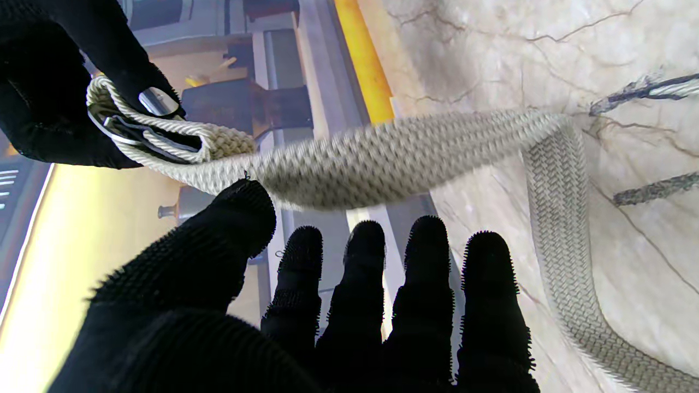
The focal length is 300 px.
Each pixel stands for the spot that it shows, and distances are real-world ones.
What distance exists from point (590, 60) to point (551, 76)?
0.032m

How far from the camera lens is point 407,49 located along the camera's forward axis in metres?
0.486

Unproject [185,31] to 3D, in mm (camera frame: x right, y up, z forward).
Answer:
(-372, 418, 707)

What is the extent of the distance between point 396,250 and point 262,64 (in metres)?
0.496

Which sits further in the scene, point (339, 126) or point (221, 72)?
point (221, 72)

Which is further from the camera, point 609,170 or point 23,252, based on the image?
point 23,252

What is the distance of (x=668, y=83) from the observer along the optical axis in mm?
139

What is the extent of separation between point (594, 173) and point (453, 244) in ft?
0.944

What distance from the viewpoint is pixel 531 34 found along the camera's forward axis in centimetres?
21.8

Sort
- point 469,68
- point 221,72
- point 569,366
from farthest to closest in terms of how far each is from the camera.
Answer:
point 221,72 → point 469,68 → point 569,366

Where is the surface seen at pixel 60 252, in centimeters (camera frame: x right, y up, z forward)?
(-41.7, -6.7, 43.6)

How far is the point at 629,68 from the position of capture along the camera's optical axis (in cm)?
15.5

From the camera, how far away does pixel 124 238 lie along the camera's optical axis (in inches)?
17.73

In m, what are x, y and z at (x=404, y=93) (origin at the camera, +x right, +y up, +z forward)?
(0.115, 0.208, 0.549)

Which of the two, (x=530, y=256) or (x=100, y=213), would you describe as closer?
(x=530, y=256)

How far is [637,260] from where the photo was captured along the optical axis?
0.173 metres

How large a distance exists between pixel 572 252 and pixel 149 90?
27.5cm

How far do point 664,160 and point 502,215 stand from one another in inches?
6.50

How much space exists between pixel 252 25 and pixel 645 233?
0.809m

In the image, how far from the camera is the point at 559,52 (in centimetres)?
19.7

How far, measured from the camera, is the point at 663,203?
153 millimetres

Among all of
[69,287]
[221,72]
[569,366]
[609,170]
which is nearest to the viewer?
[609,170]

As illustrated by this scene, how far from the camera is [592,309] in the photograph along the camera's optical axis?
0.204 m
